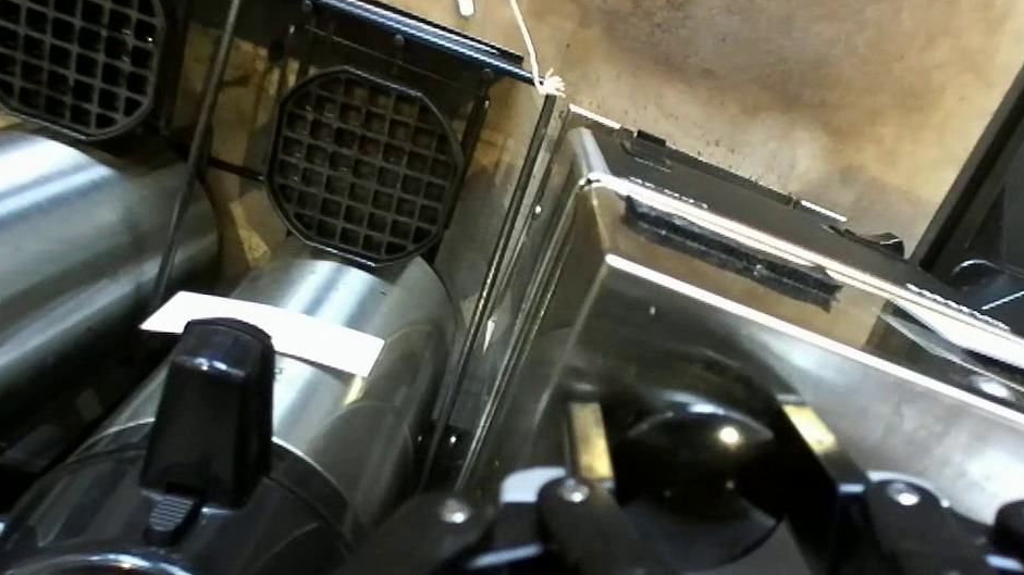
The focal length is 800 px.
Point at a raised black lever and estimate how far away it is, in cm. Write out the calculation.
Pixel: (208, 412)
Edge pixels: (194, 519), (235, 319)
Apparent size = √((235 - 194)² + (519 - 319)²) = 204 px
Real size ≈ 6.7 cm
Distance = focal length × real size / apparent size = 800 × 6.7 / 204 = 26.3 cm
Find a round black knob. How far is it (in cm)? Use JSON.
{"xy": [698, 462], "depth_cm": 15.6}
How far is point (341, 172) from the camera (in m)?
0.458
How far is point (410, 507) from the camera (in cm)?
12.1
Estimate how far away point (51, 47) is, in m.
0.430
